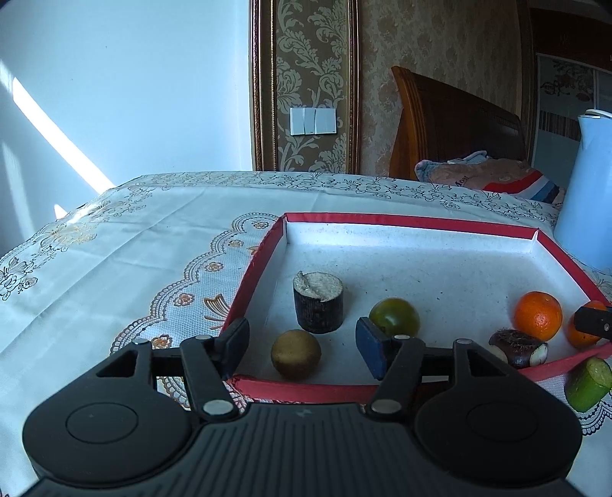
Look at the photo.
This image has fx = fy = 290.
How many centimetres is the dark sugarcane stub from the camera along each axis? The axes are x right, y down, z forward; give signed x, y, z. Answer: (1.0, 3.0, 17.8)
